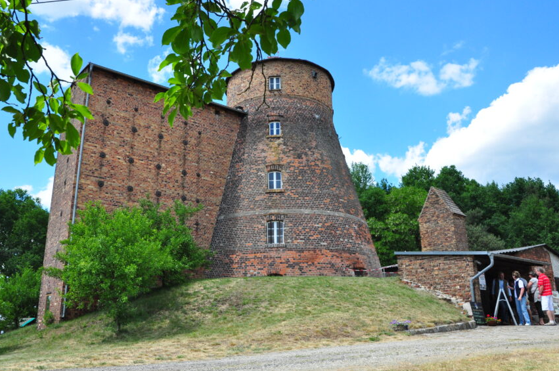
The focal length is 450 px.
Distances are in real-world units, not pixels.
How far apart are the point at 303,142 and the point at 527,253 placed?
12268 millimetres

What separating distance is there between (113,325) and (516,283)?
1209 cm

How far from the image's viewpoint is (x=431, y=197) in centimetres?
2413

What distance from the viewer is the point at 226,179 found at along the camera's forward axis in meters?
21.9

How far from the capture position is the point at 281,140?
21535 mm

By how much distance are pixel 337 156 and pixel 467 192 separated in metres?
29.9

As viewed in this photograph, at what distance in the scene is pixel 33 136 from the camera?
3123mm

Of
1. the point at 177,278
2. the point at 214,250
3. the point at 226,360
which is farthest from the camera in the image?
the point at 214,250

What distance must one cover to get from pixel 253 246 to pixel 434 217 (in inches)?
403

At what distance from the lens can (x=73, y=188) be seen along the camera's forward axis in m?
17.2

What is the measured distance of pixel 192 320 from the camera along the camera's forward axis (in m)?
13.0

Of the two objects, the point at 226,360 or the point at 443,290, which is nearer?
the point at 226,360

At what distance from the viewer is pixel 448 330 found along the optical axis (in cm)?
1212

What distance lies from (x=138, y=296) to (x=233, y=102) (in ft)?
37.4

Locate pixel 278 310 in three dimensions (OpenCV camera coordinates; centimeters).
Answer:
(-2, 358, 1295)

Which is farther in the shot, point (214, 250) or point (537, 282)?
point (214, 250)

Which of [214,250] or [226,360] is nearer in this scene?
[226,360]

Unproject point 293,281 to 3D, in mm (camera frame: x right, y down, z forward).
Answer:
(481, 3378, 15967)

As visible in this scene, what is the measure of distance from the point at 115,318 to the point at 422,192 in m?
35.6

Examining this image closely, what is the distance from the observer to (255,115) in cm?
2275

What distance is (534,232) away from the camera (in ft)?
128

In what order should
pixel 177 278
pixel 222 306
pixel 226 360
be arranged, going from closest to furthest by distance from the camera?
1. pixel 226 360
2. pixel 222 306
3. pixel 177 278

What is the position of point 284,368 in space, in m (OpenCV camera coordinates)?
(0.06, 2.64, 6.54)
